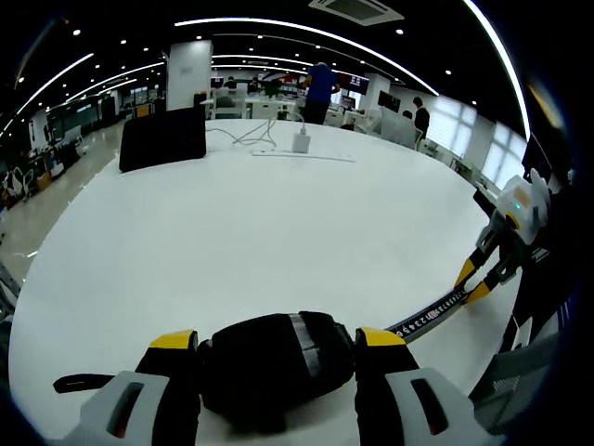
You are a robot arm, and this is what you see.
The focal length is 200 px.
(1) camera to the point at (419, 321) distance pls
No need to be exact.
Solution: 16 cm
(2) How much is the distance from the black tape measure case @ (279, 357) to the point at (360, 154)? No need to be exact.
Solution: 68 cm
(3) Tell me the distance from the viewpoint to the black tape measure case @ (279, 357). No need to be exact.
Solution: 6 cm
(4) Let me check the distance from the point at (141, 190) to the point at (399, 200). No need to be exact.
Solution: 52 cm
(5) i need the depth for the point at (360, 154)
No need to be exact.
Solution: 61 cm
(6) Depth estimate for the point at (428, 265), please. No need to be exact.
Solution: 23 cm
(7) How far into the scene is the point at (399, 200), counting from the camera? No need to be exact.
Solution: 38 cm
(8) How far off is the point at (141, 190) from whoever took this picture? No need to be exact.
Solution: 29 cm
